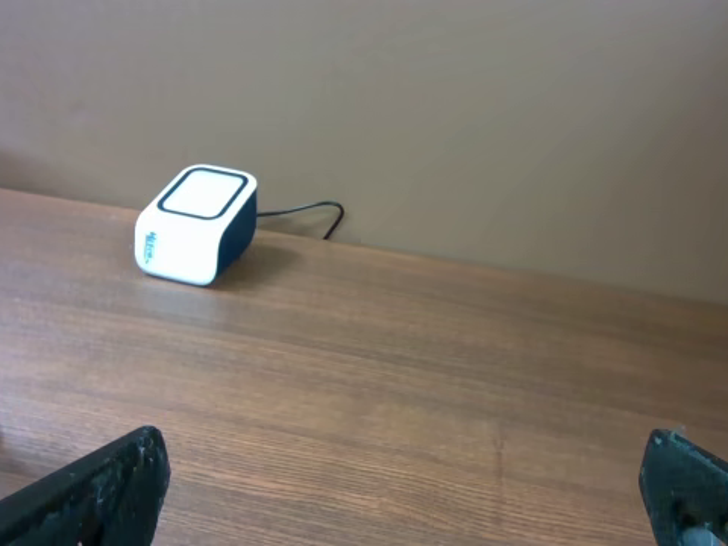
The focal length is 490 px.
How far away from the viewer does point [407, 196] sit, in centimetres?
61.3 cm
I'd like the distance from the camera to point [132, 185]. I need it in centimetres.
66.7 cm
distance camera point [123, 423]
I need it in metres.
0.335 m
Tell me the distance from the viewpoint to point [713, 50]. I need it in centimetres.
49.1 cm
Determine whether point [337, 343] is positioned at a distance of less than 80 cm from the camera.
yes
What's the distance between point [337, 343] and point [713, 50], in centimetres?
50.0 cm
